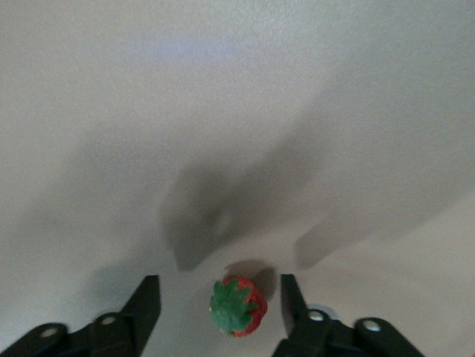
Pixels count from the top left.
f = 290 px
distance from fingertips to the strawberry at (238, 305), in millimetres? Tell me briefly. Distance from the claw tips to the strawberry at (238, 305) is estimated at 20 millimetres.
